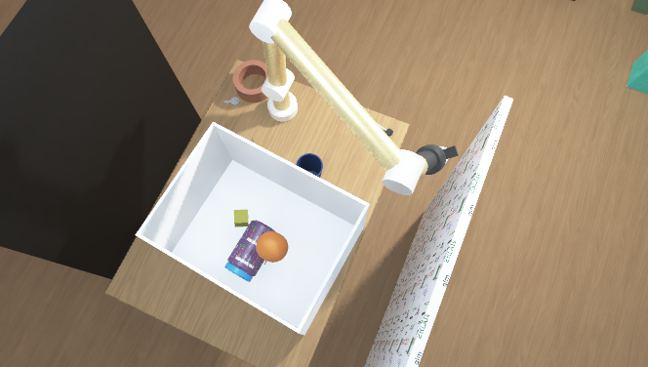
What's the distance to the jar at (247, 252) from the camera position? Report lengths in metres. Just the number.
1.14
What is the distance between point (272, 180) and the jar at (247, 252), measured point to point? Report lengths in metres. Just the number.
0.22
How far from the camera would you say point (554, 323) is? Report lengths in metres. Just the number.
1.81
